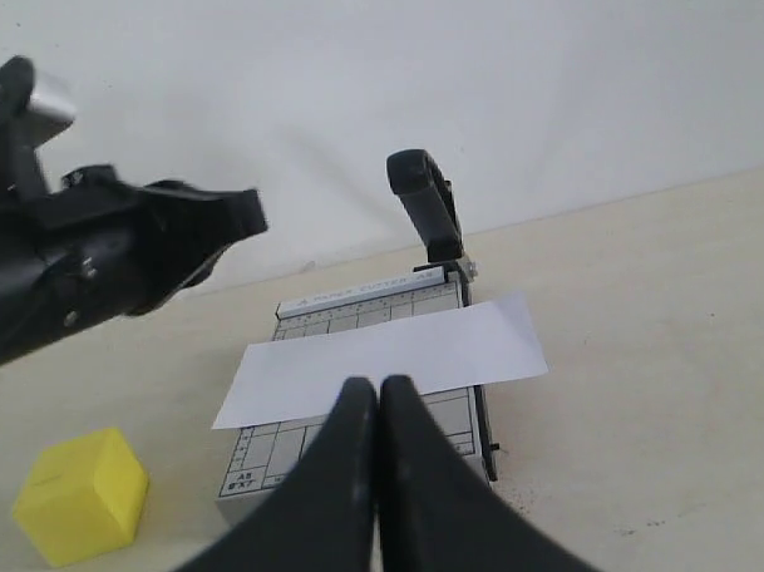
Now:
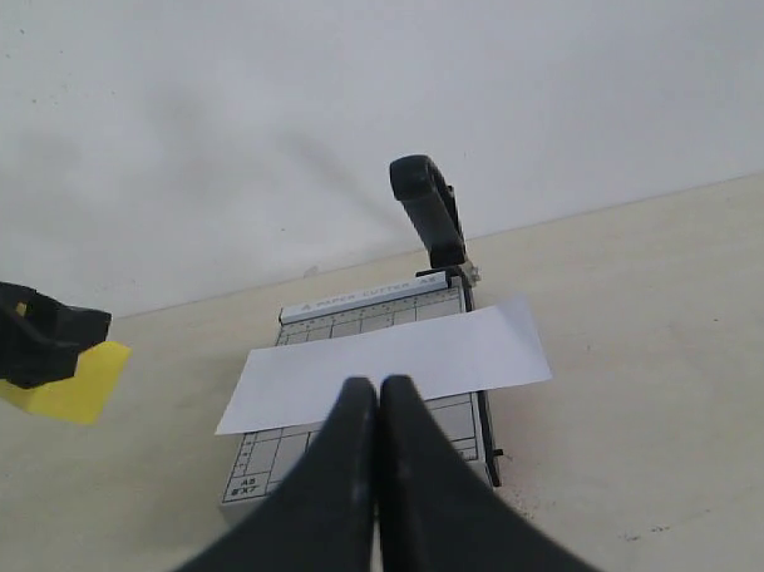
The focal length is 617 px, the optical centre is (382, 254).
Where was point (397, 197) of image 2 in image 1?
[394, 191]
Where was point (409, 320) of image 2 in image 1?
[406, 315]
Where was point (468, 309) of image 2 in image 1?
[465, 304]
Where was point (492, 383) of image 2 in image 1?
[488, 378]
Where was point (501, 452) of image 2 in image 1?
[497, 446]
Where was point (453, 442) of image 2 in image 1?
[449, 436]
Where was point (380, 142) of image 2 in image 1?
[378, 137]
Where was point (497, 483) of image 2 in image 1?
[493, 477]
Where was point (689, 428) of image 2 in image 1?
[685, 423]
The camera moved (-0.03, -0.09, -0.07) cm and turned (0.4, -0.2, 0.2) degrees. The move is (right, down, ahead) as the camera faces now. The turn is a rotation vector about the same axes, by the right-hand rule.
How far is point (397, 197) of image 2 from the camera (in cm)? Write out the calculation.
Match in image 1: (394, 191)
Lens distortion: small
Corrected for the turn = (394, 191) rotated by (-0.4, 0.2, -0.2) degrees = (396, 195)
Disparity in y = 195 - 197 = -2 px, too small to triangulate
Depth ≈ 27.1 cm
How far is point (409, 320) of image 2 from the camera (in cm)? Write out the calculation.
Match in image 1: (406, 315)
Lens distortion: small
Corrected for the turn = (406, 315) rotated by (-0.4, 0.2, -0.2) degrees = (408, 319)
Disparity in x = 408 - 409 = -1 px, too small to triangulate
Depth ≈ 52.4 cm
